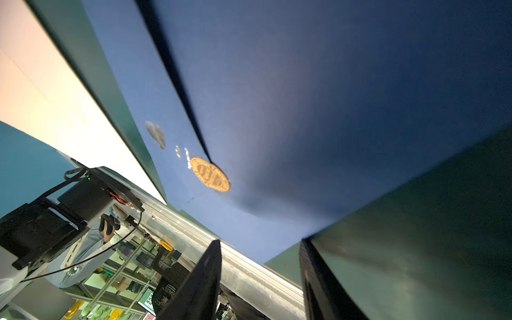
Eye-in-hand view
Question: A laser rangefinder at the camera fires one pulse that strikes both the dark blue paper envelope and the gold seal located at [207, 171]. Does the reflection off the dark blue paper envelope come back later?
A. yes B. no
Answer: B.

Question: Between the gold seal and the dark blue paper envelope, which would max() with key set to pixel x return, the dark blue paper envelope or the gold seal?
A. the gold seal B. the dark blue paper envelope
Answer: B.

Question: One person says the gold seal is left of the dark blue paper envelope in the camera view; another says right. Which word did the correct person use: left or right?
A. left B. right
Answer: A.

